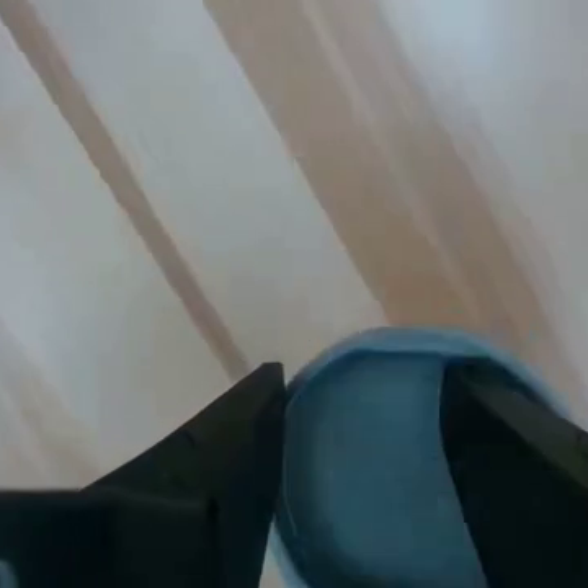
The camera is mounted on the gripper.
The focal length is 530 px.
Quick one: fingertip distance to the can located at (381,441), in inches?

Roughly 0.4 inches.

